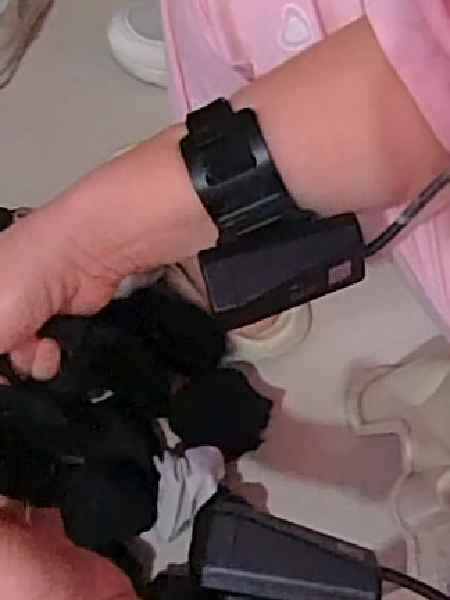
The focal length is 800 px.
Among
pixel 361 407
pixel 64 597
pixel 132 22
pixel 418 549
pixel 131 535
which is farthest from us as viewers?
pixel 132 22

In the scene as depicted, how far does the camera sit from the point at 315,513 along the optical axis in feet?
2.291

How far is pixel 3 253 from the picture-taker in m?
0.359

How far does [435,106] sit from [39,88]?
22.41 inches

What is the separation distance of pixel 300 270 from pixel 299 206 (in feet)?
0.112

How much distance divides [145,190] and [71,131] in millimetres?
477

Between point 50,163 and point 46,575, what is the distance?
54.0 centimetres

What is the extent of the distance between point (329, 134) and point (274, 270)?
0.205ft

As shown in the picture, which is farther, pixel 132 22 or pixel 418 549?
pixel 132 22

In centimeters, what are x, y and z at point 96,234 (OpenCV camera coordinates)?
(-5.8, -3.0, 35.4)

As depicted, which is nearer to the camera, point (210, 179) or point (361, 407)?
point (210, 179)

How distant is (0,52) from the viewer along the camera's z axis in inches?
31.53

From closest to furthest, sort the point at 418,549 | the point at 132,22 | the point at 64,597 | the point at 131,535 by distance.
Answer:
the point at 64,597 < the point at 418,549 < the point at 131,535 < the point at 132,22

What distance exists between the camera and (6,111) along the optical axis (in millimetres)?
792

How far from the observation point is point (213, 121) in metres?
0.354

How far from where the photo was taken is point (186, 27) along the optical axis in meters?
0.461

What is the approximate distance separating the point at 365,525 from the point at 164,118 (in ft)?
1.438

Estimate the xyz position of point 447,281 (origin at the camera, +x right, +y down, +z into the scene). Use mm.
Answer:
(120, -10, 445)

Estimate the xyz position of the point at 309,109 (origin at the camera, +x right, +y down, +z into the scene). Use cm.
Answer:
(3.5, -8.2, 34.5)

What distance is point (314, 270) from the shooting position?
34.2 cm

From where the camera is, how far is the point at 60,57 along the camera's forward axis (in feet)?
2.725

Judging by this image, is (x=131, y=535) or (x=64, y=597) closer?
(x=64, y=597)

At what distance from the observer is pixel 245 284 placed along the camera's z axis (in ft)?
1.119
